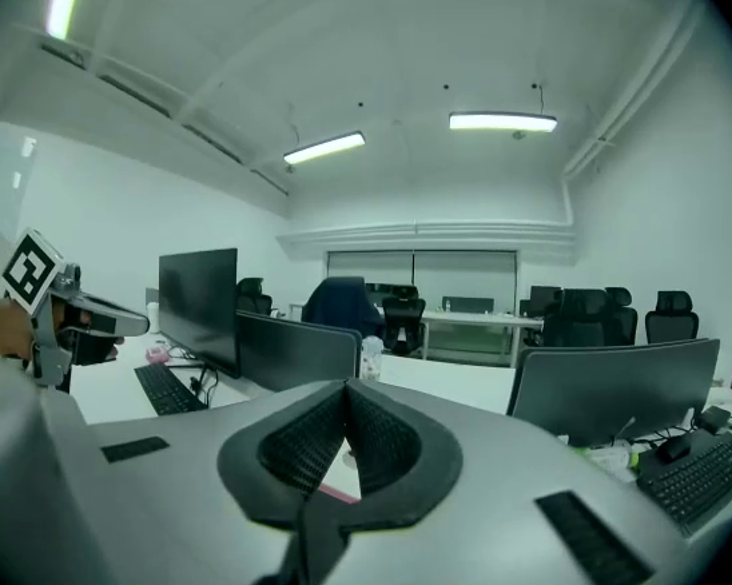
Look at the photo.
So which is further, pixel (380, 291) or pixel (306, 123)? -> pixel (380, 291)
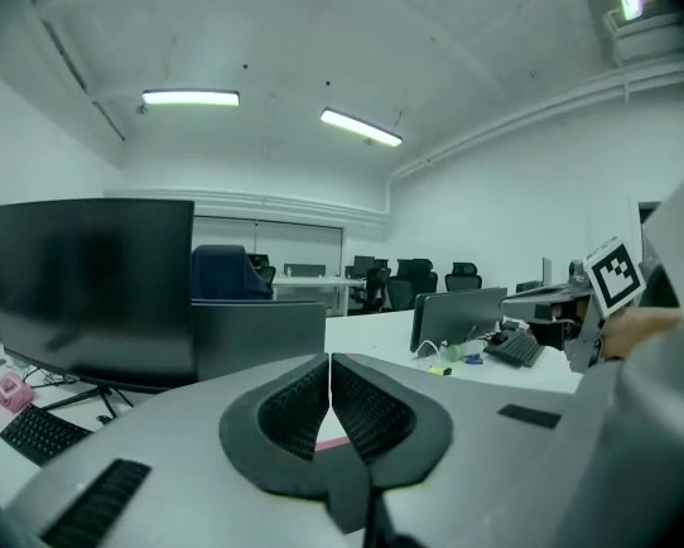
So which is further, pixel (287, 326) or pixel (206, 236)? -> pixel (206, 236)
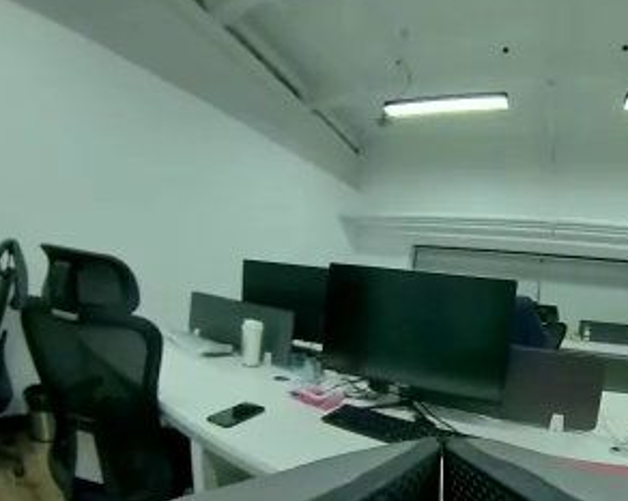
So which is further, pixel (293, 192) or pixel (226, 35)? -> pixel (293, 192)
